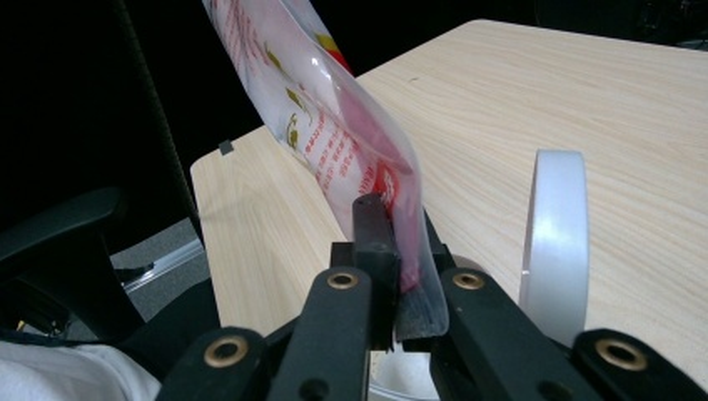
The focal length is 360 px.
- Work out how far the point at <608, 107> is from the bag at <334, 141>.
- 38.3 cm
- Find the distance between the point at <478, 79> and the point at <147, 271>.
- 136.3 cm
- As seen in the photo, which lies farther from the camera: the bag at <334, 141> or the point at <692, 289>?
- the point at <692, 289>
- Compare the point at <608, 107> with the point at <147, 271>: which one is closer to the camera?
- the point at <608, 107>
- I'm trying to figure out if the point at <595, 139> or the point at <293, 177> is closer to the camera. Which?
- the point at <595, 139>
- The point at <501, 219> is how far from the camera?
- 31.9 cm
